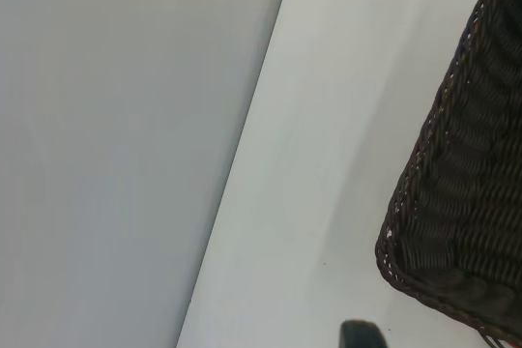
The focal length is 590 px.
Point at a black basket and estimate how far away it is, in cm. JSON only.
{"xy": [484, 213], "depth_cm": 52.4}
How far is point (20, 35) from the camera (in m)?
0.53
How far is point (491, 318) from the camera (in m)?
0.45
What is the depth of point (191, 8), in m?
0.65
